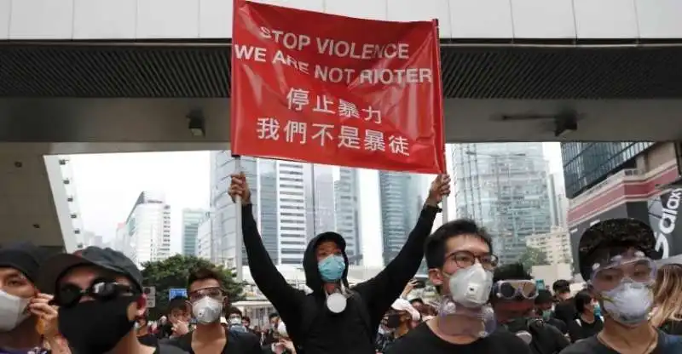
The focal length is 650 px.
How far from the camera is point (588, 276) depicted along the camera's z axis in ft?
7.78

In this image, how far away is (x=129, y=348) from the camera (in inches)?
84.6

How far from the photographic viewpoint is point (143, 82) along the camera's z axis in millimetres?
7363

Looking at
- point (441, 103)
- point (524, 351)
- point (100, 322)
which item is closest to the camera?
point (100, 322)

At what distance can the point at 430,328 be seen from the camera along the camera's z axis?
2.40 metres

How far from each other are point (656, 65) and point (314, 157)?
498cm

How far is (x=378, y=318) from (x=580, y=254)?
60.3 inches

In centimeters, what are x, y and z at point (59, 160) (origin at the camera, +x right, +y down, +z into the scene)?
(-631, -37, 1452)

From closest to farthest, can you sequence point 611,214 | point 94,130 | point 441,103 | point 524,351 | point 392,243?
point 524,351, point 441,103, point 94,130, point 611,214, point 392,243

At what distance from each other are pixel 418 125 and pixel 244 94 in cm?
109

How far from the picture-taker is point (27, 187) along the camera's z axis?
13.7 m

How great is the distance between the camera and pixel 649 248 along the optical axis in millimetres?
2350

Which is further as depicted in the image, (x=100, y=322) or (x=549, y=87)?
(x=549, y=87)

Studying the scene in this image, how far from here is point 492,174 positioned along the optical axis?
68938mm

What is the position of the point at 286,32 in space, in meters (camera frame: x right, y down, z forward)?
(-0.35, -0.92, 4.15)

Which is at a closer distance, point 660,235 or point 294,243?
point 660,235

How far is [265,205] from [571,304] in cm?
5578

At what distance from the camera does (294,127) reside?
390cm

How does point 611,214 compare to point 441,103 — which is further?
point 611,214

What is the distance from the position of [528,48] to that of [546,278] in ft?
112

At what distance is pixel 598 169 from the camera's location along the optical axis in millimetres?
50812

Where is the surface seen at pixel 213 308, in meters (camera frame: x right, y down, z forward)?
(-0.79, 0.82, 4.02)

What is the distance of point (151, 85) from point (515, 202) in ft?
225
